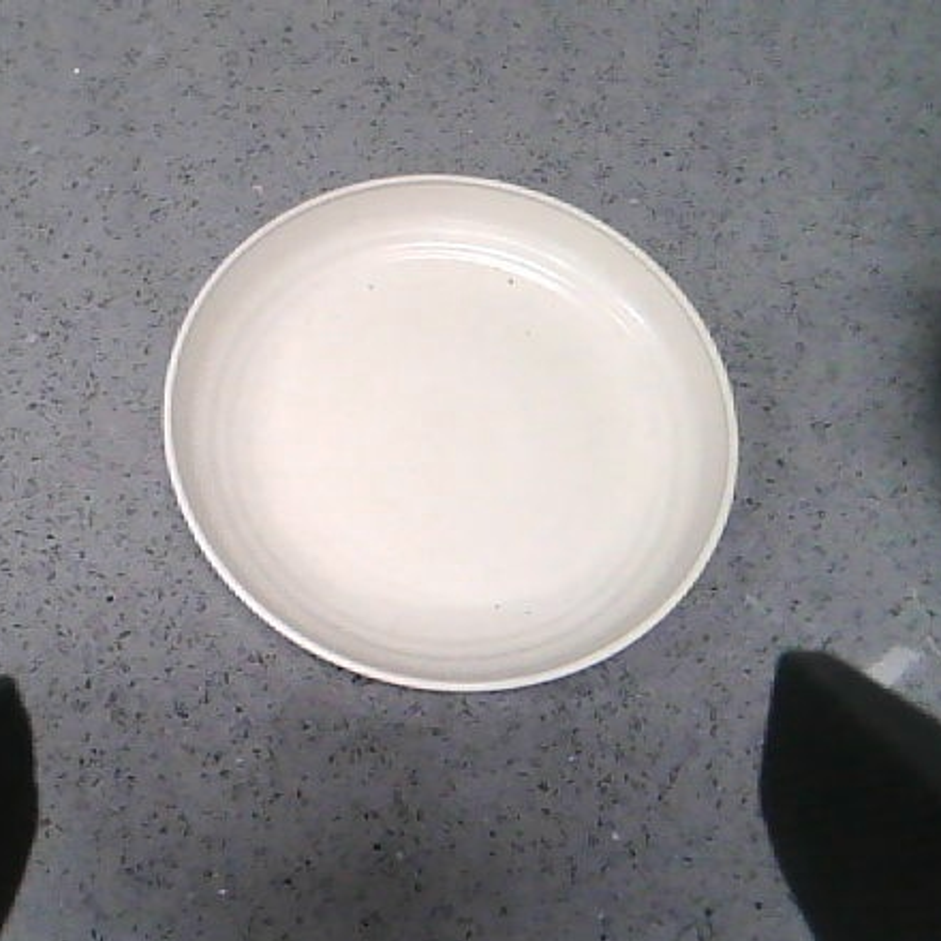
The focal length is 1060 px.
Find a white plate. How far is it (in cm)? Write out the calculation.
Pixel: (452, 411)
Opposite edges: (165, 433), (736, 433)
Size in the image = 736 - 165 = 571 px
Actual size ≈ 19.5 cm
Distance from the camera = focal length · actual size / size in the image = 1060 · 19.5 / 571 = 36.2 cm
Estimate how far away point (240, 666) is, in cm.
34.9
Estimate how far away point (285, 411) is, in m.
0.377
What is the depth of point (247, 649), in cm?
35.1
